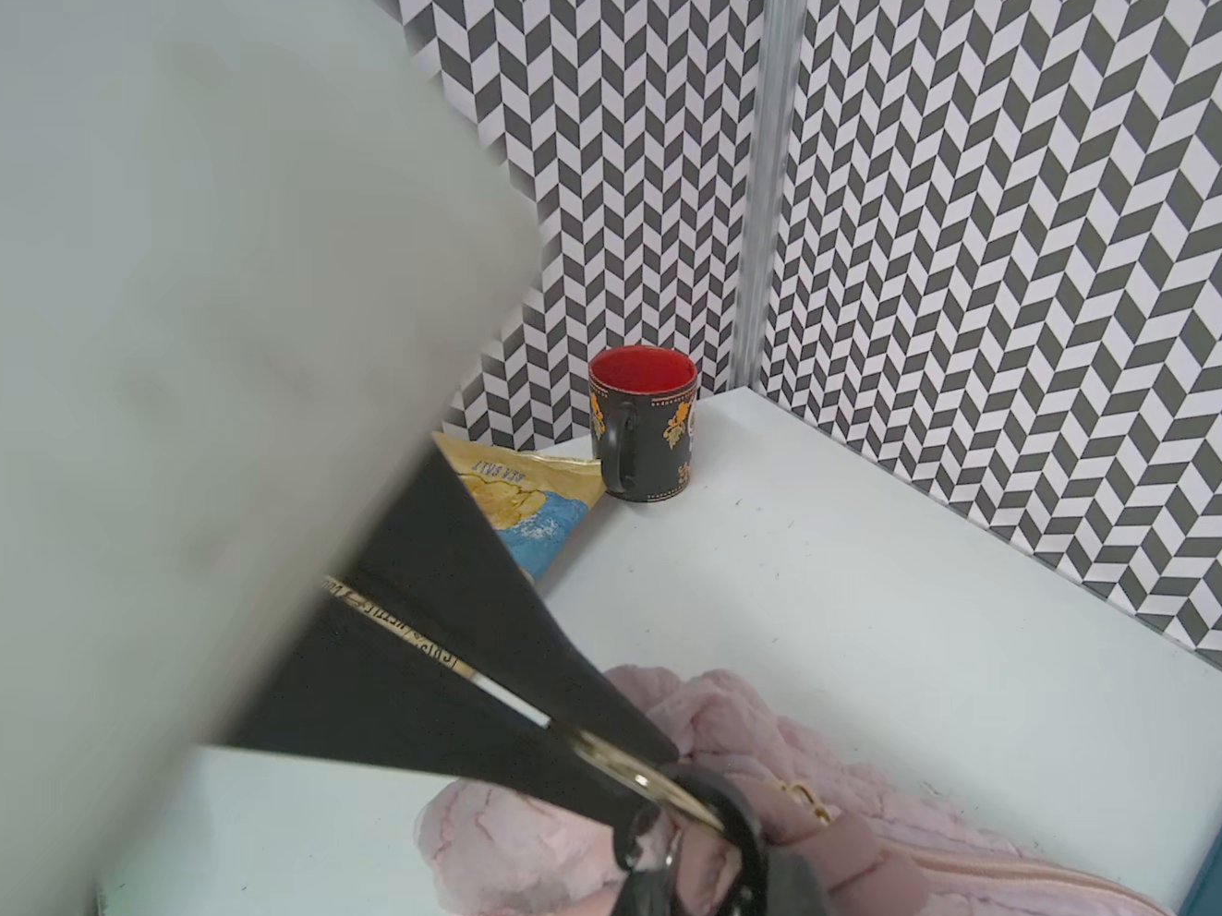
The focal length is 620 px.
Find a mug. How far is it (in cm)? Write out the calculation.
Position in the image: (646, 431)
Edge pixels: (591, 423), (691, 423)
Apparent size = 691 − 591 = 100 px
Actual size ≈ 8.9 cm
Distance = focal length × actual size ÷ apparent size = 620 × 8.9 ÷ 100 = 55.2 cm
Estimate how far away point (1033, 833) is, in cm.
38.0
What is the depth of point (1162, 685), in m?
0.472
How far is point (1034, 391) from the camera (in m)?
0.534
